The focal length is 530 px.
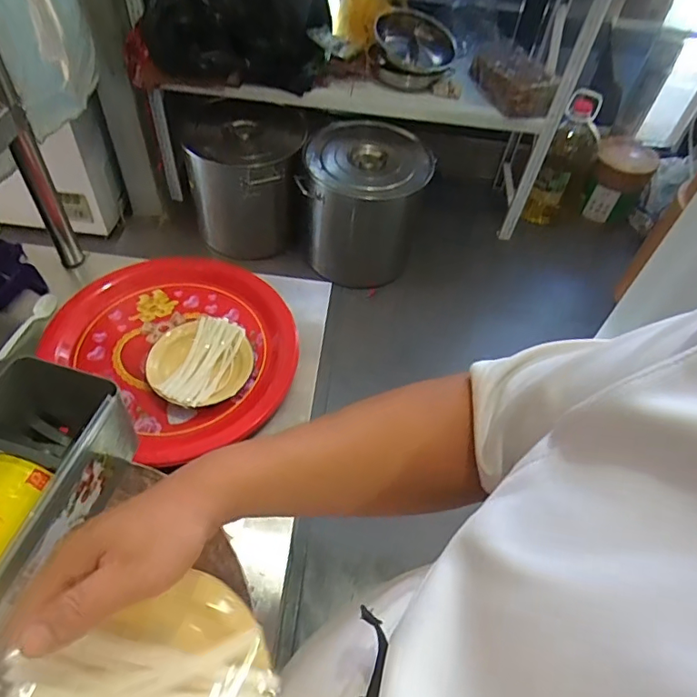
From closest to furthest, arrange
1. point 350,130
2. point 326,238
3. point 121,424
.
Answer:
point 121,424 → point 326,238 → point 350,130

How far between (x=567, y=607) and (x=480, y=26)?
92.43 inches

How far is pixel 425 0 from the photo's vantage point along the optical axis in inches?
81.35

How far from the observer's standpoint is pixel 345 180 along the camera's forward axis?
1.78 m

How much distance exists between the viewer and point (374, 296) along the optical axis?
6.718 ft

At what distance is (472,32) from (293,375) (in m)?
1.82

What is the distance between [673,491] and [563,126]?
2.56 m

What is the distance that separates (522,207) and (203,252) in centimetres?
144.1

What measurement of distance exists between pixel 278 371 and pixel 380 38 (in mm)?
1388

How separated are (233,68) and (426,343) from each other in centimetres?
123.8

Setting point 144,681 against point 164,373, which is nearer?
point 144,681

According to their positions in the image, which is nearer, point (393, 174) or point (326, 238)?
point (326, 238)

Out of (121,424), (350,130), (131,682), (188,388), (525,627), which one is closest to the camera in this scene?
(525,627)

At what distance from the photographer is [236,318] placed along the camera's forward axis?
86.2 cm

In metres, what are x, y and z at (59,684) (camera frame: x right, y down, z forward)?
(-0.167, 0.194, 0.304)

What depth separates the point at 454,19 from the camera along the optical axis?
1.97 m

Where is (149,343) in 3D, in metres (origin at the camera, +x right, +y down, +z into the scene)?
(-0.310, -0.007, 0.824)

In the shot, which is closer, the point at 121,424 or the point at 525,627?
the point at 525,627

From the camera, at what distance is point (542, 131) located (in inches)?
85.62

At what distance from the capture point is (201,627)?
36.6cm

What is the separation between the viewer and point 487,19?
212.7 cm

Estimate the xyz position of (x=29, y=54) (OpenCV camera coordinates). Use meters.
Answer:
(-0.767, -0.705, 1.268)

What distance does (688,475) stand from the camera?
0.691 ft
